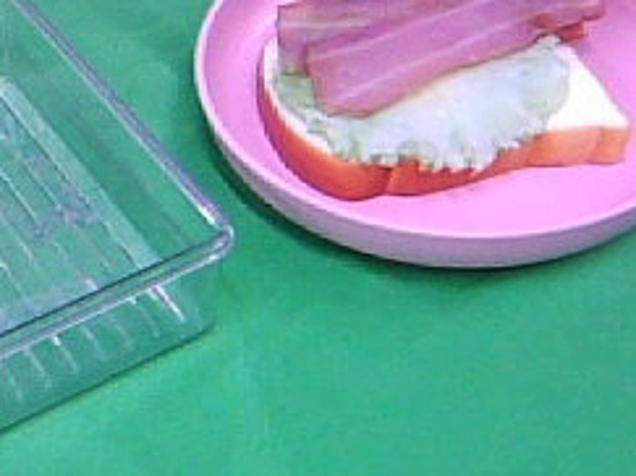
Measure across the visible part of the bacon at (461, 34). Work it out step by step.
True size ≈ 13.2 cm
Edges: (301, 64), (602, 9)
Size in the image = √((602 - 301)² + (64 - 9)²) = 306 px
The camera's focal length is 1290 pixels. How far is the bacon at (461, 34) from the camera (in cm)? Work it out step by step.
Distance = focal length · true size / size in the image = 1290 · 13.2 / 306 = 55.6 cm
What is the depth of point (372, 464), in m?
0.433
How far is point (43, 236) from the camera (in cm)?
50.4
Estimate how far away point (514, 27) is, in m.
0.529
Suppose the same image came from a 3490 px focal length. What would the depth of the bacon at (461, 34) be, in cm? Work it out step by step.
Distance = focal length · true size / size in the image = 3490 · 13.2 / 306 = 150.5 cm
